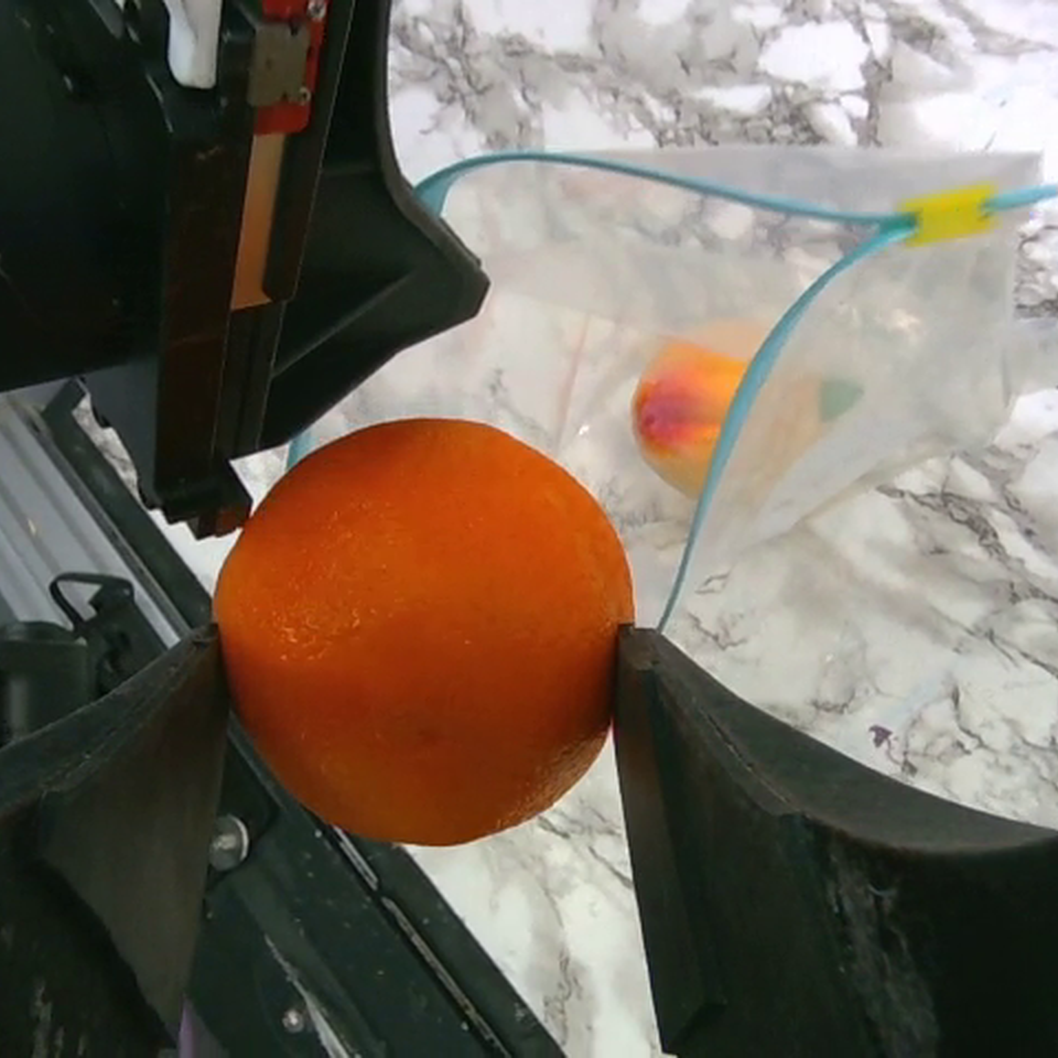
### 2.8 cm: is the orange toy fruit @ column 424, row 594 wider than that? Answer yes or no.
yes

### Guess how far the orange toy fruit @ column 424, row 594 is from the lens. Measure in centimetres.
approximately 12.7 cm

